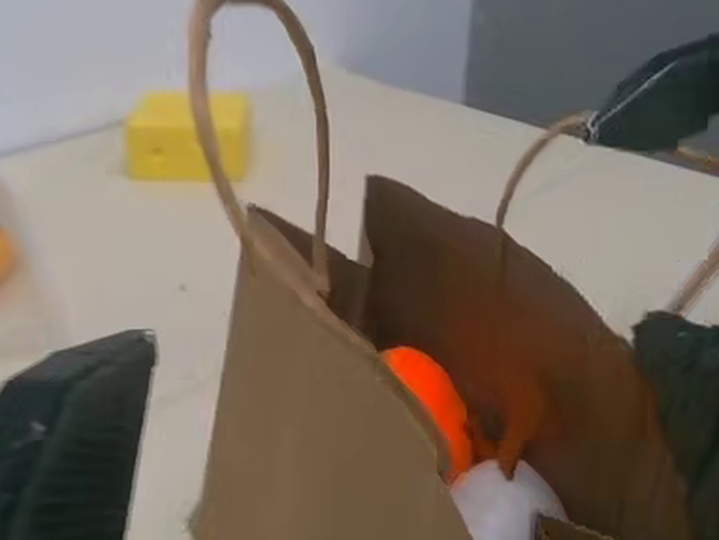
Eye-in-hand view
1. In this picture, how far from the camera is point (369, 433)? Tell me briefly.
Depth: 159 millimeters.
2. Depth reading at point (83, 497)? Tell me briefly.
Looks like 71 millimeters.
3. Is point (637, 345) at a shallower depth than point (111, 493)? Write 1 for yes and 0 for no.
0
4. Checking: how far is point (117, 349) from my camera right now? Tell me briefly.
Depth: 89 millimeters.
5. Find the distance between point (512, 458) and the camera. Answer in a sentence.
It's about 201 millimeters away.
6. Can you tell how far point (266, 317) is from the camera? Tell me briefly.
Looks like 207 millimeters.
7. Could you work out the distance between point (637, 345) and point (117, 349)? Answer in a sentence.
It's about 69 millimeters.
